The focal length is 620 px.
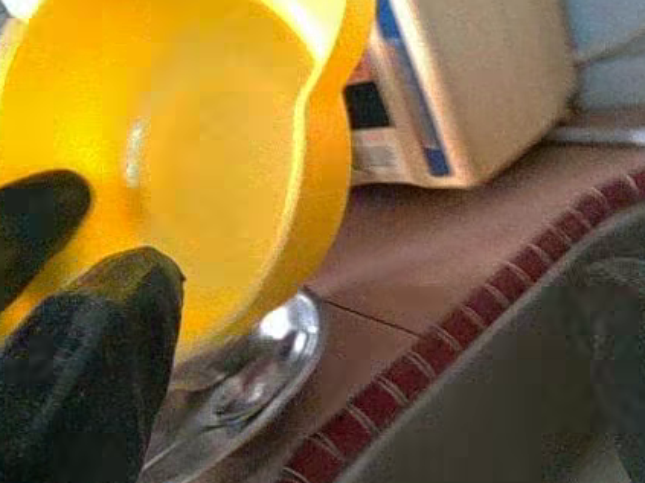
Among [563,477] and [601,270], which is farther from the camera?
[563,477]

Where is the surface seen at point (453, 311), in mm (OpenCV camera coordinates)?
(65, 35, 300)

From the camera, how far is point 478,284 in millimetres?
314

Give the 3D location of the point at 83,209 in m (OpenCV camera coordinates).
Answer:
(-0.076, -0.010, 0.195)

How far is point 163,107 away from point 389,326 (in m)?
0.17

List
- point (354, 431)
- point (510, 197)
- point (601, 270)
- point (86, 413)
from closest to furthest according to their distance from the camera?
1. point (86, 413)
2. point (601, 270)
3. point (354, 431)
4. point (510, 197)

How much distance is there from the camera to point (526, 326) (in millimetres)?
306

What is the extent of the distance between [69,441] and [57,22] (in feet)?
0.50

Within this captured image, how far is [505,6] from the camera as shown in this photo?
0.36 m

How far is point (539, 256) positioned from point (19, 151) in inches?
9.77

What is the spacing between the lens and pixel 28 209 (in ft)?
0.58

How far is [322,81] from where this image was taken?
13.7cm

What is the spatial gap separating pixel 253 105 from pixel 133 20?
0.04 meters

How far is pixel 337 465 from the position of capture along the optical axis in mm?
253

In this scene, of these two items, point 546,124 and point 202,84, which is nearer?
point 202,84

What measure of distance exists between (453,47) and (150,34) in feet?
0.67

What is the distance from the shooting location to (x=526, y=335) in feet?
1.01

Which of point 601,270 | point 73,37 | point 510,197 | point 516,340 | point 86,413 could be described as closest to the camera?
point 86,413

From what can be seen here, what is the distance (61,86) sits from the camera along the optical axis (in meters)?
0.19

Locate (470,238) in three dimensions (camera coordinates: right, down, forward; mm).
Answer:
(87, -2, 357)

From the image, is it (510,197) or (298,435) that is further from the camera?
(510,197)

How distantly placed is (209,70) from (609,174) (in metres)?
0.26

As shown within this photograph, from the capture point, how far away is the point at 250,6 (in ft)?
0.53
